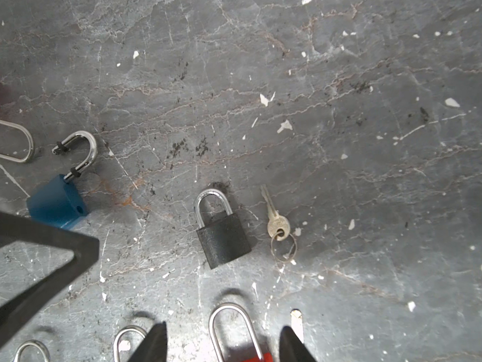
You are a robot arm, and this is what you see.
Prompt: Splitting the image down the middle and listing items per half, on which half's list, left or right, does the blue padlock at <57, 208> not appear?
Response: right

Prompt: A vertical line sweeps across the photo from left to right. Which does it reach last, the small black padlock at <221, 236> or the blue padlock at <57, 208>?
Response: the small black padlock

